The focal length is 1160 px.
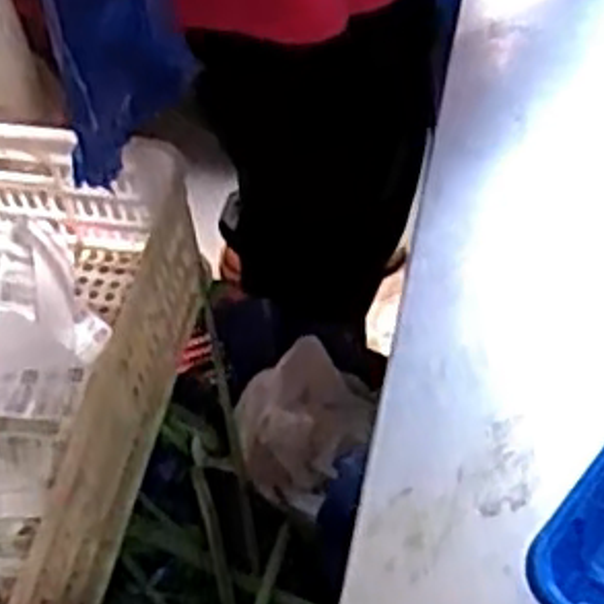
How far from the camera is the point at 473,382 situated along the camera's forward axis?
0.583 m

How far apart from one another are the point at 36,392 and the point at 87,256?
25.5 centimetres

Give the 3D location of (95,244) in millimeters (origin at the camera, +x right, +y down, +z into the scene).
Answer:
(-224, -61, 1300)

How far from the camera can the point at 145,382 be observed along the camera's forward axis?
1.125 m

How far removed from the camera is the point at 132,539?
1155 millimetres

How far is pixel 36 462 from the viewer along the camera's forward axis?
1.090 m

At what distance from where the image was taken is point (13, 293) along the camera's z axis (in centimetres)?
123.9

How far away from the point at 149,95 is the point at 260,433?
0.449 m

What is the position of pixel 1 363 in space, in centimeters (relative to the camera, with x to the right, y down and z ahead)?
(-28.9, 6.1, 114.0)

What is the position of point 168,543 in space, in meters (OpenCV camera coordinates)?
(-0.132, 0.239, 1.143)

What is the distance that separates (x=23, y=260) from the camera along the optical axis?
1.261 meters

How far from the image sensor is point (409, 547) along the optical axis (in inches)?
20.82

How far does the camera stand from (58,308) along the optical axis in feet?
4.037

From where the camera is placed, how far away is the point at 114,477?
3.523 feet
